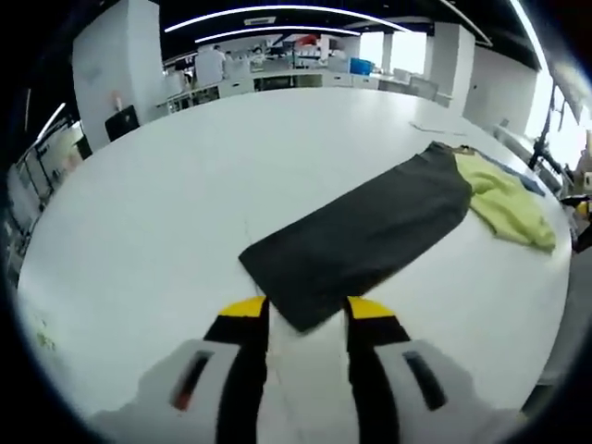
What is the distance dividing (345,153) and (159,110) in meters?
2.51

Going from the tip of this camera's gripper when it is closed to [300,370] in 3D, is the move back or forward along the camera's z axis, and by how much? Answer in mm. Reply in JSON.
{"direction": "back", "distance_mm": 21}

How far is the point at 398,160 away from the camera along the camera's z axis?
0.29 metres

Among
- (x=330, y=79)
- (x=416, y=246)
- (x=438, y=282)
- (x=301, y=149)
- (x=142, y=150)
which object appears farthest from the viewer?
(x=330, y=79)

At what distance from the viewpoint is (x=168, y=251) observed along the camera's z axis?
0.579ft

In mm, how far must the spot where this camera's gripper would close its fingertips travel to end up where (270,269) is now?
46

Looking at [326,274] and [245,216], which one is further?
[245,216]

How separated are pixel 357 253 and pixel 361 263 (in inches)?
0.42

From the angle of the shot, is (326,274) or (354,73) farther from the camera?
(354,73)

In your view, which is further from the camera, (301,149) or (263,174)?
(301,149)

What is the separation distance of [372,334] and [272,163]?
265 mm

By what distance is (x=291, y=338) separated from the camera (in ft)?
0.40

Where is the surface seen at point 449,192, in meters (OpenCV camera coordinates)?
(0.213, -0.037, 0.229)

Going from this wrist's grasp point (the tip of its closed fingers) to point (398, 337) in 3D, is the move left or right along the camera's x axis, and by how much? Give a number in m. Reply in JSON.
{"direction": "right", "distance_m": 0.044}

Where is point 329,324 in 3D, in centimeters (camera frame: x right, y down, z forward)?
(1.9, 7.9, 12.9)

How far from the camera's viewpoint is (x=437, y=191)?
0.763 feet

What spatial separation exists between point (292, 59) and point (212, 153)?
5988mm

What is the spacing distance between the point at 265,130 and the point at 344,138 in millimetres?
165

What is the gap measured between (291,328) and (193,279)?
3.96 inches

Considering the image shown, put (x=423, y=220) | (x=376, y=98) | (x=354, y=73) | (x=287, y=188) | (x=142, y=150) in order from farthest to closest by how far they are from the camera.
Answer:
1. (x=354, y=73)
2. (x=376, y=98)
3. (x=142, y=150)
4. (x=287, y=188)
5. (x=423, y=220)

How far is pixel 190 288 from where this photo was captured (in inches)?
5.81

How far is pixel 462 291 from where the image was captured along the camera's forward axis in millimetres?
134

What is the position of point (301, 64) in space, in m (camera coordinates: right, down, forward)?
(-0.108, -4.691, 4.602)

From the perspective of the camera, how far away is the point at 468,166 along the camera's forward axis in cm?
27.2

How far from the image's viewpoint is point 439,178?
25.4 centimetres

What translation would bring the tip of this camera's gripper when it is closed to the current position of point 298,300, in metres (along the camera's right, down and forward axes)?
(-0.002, 0.014, 0.018)

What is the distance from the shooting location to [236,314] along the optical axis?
90mm
